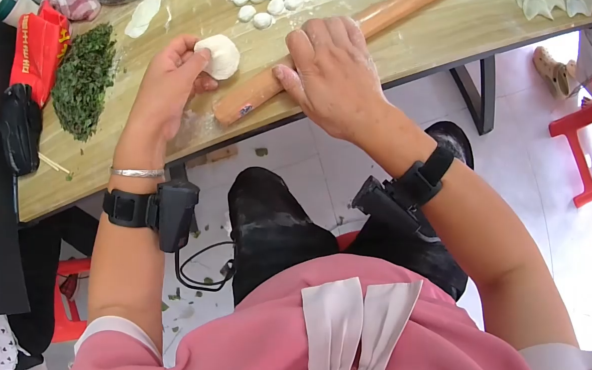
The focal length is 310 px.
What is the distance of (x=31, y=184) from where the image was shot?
407mm

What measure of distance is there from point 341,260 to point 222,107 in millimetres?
255

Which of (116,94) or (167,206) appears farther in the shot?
(116,94)

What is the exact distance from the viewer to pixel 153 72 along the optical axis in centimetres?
27.9

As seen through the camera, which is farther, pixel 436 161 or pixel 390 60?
pixel 390 60

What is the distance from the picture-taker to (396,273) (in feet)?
1.246

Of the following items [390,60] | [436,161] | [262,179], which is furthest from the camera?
[262,179]

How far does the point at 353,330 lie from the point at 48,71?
60.1 cm

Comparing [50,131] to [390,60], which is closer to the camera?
[390,60]

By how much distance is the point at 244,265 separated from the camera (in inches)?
19.88

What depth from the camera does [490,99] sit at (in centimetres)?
83.8

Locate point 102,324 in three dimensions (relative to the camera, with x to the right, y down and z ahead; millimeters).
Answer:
(-175, 137, 228)

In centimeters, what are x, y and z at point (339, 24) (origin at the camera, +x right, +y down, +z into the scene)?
(5.0, -16.2, 28.6)

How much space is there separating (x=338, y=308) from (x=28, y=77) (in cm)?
66.9

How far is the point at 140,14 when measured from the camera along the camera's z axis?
1.322 ft

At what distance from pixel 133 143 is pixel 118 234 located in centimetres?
9.5

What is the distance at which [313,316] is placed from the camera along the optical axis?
0.244 meters

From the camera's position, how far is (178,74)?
283mm

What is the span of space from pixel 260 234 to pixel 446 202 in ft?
1.134

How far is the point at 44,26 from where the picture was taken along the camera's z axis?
354mm

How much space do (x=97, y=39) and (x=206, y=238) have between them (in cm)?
83.4

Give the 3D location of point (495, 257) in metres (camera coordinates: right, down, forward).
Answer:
(0.193, 0.069, 0.245)

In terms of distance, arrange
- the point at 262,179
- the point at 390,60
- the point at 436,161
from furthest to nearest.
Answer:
the point at 262,179
the point at 390,60
the point at 436,161
